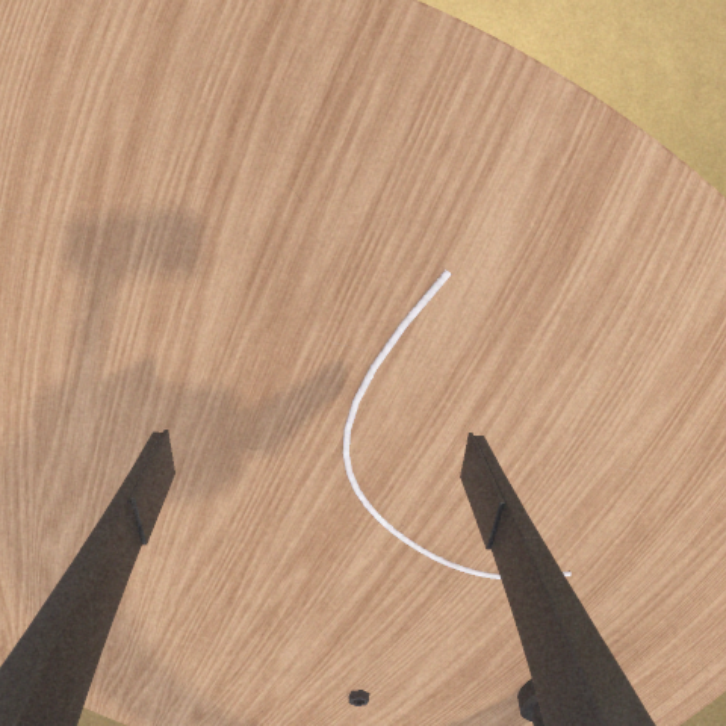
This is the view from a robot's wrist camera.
To be level with the nut, the gripper must still advance 3.7 in.
To be level with the spot at pixel (206, 688), the gripper must still advance 4.4 in.
To be level with the spot at pixel (410, 457), the gripper must still advance 4.0 in.
To be level with the spot at pixel (569, 552), the gripper must still advance 3.7 in.
In the plane perpendicular to the gripper's axis, the tool must move to align with the nut by 1.6 in to the right and 12.7 in down.
